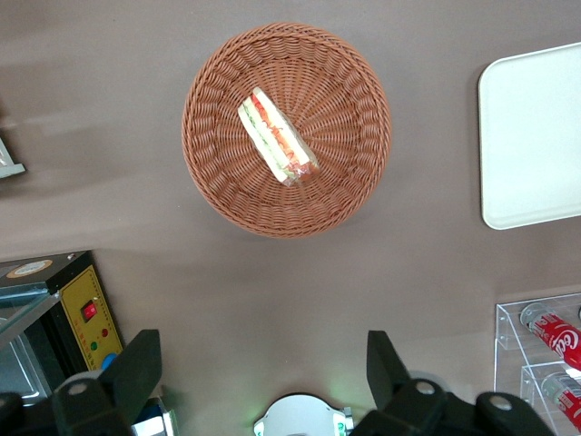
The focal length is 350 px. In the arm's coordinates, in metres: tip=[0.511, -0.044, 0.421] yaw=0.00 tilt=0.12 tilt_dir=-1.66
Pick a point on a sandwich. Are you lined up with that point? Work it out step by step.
Sandwich: at (277, 139)
Where the gripper would land: (286, 180)
Offset right in the image ≈ -0.008 m
Offset up in the image ≈ 0.071 m
Image right, in the arm's axes = (cos(yaw), sin(yaw)) = (cos(0.00), sin(0.00)) = (1.000, 0.000)
Image up, in the arm's axes = (-sin(yaw), cos(yaw)) = (0.000, 1.000)
Move = offset right × image right + offset up × image up = -0.008 × (1.000, 0.000) + 0.071 × (0.000, 1.000) = (-0.008, 0.071) m
Target = tip + move = (0.511, -0.044) + (-0.008, 0.071) = (0.503, 0.027) m
Length of the move = √((-0.008)² + 0.071²) = 0.071 m
Lined up (within 0.02 m)? 0.071 ≥ 0.02, so no
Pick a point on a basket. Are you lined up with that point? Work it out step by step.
Basket: at (349, 185)
Where the gripper would land: (286, 180)
Offset right in the image ≈ 0.098 m
Offset up in the image ≈ -0.003 m
Image right, in the arm's axes = (cos(yaw), sin(yaw)) = (cos(0.00), sin(0.00)) = (1.000, 0.000)
Image up, in the arm's axes = (-sin(yaw), cos(yaw)) = (0.000, 1.000)
Move = offset right × image right + offset up × image up = 0.098 × (1.000, 0.000) + (-0.003) × (0.000, 1.000) = (0.098, -0.003) m
Target = tip + move = (0.511, -0.044) + (0.098, -0.003) = (0.609, -0.047) m
Length of the move = √(0.098² + (-0.003)²) = 0.098 m
Lined up (within 0.02 m)? 0.098 ≥ 0.02, so no
